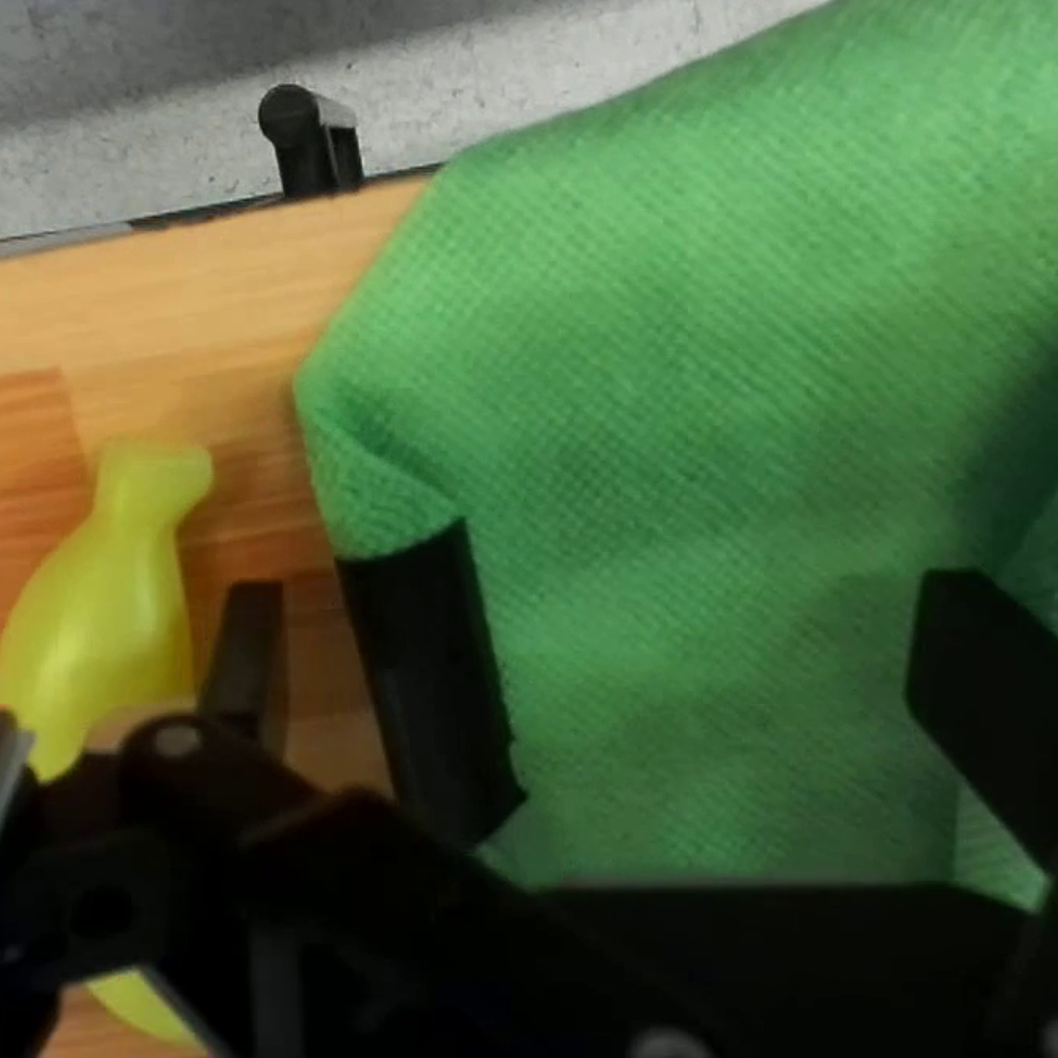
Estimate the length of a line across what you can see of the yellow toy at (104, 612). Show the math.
True size ~ 2.4 cm
Edge pixels: (14, 605), (188, 619)
Apparent size = sqrt((188 - 14)**2 + (619 - 605)**2) = 175 px
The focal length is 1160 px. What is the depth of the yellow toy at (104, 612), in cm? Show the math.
Distance = focal length * true size / apparent size = 1160 * 2.4 / 175 = 15.9 cm
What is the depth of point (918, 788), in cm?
17.7
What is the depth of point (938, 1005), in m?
0.08
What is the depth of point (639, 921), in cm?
9.0
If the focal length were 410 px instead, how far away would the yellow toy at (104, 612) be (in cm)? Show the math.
Distance = focal length * true size / apparent size = 410 * 2.4 / 175 = 5.6 cm
